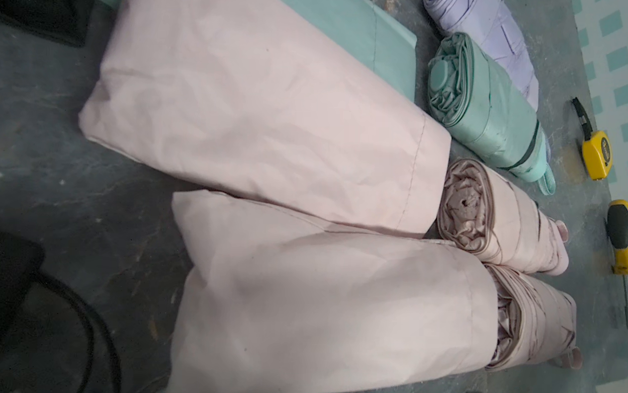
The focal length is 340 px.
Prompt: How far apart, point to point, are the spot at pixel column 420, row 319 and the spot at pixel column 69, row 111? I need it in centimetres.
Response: 15.5

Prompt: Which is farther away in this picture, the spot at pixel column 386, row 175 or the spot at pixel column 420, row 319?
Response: spot at pixel column 386, row 175

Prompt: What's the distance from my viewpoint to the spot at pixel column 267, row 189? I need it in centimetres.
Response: 15.1

